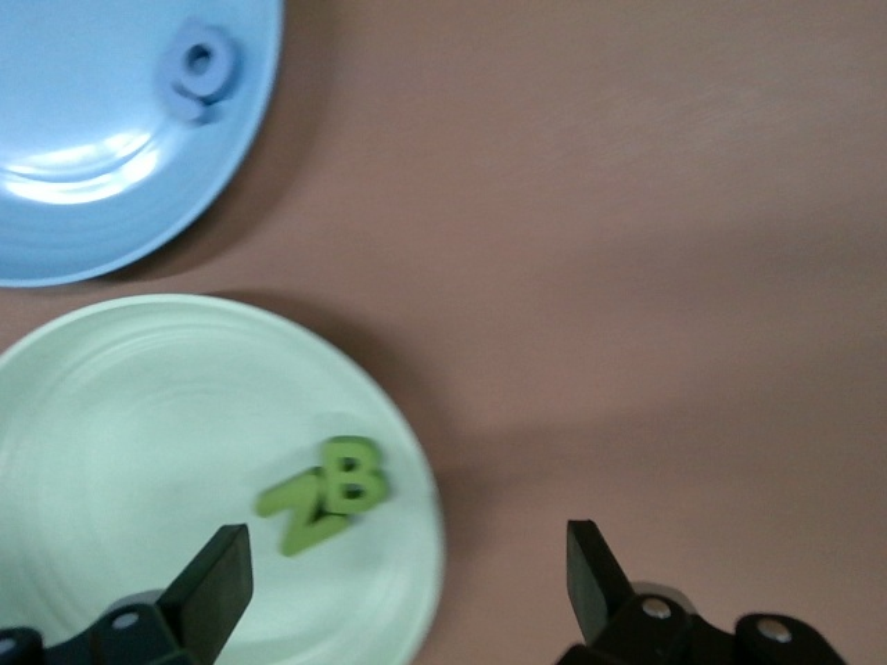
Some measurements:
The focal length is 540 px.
What is the projected distance from the fingertips to the round mint-green plate at x=155, y=412 along the approach direction? I need it in inches. Number only.
Answer: 2.5
You're trying to reach the round mint-green plate at x=155, y=412. Move left or right?
Answer: left
Based on the hand-eye camera, up or down to aim at the round mint-green plate at x=155, y=412?
Answer: up
